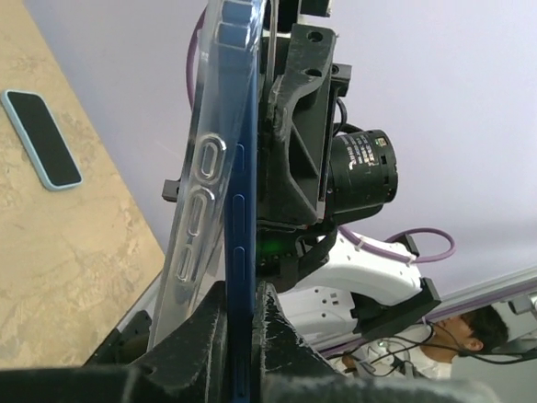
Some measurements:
Work out how long the phone seen at (25,105) is. The longest side of the phone seen at (25,105) is approximately 15.5 centimetres.
Quick one: depth of the phone seen at (25,105)? The z-distance from the camera to the phone seen at (25,105) is 56.6 centimetres.
